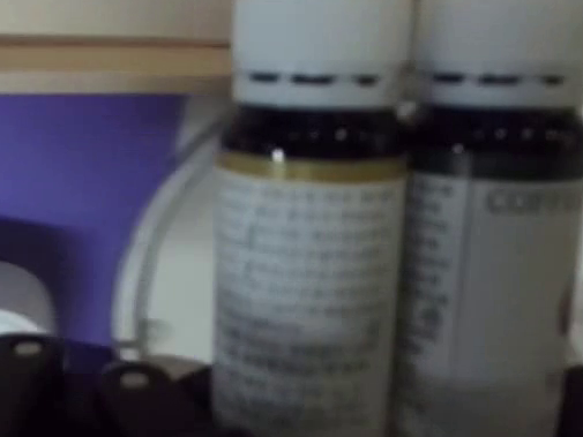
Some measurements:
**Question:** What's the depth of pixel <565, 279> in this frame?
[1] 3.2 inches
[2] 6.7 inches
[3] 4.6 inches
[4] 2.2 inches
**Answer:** [3] 4.6 inches

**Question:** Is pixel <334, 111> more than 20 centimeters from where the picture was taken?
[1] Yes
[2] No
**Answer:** [2] No

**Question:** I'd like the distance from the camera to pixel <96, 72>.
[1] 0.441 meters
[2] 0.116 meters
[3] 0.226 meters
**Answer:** [3] 0.226 meters

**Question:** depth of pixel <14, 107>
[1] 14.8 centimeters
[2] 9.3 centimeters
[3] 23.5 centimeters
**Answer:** [3] 23.5 centimeters

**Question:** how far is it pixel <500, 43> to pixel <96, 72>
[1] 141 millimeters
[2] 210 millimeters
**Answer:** [1] 141 millimeters

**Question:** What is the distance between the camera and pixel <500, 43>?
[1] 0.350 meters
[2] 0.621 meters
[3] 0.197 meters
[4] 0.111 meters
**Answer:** [4] 0.111 meters

